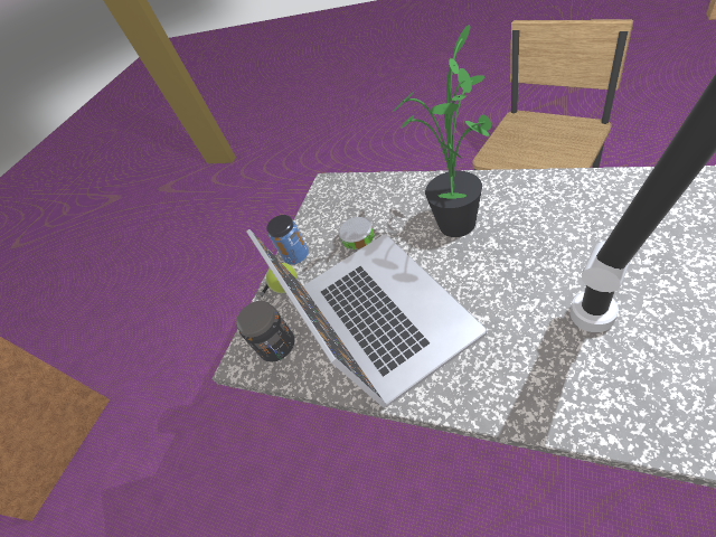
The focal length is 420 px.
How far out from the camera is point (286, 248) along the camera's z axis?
1005mm

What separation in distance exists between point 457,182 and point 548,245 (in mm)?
236

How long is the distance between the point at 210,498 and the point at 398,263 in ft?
4.298

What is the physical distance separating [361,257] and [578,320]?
47.0cm

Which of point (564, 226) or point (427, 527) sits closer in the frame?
point (564, 226)

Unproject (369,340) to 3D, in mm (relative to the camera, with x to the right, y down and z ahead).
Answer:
(24, 145, 845)

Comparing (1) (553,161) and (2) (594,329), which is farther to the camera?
(1) (553,161)

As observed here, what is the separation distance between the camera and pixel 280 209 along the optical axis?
8.789ft

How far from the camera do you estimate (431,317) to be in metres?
0.844

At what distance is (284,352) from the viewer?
2.862ft

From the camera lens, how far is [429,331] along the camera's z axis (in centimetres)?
82.4

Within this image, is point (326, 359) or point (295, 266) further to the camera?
point (295, 266)

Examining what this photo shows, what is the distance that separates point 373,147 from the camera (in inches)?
112.45

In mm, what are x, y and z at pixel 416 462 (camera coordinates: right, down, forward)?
(213, 703, 1527)

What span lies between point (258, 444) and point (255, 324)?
3.665 ft

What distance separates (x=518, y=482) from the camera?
55.37 inches

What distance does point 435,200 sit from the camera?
91.0 centimetres

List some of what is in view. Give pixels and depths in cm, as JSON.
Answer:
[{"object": "jar", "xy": [288, 239], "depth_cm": 98.6}, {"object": "laptop", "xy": [380, 318], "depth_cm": 87.2}, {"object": "can", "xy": [356, 233], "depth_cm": 101.9}]
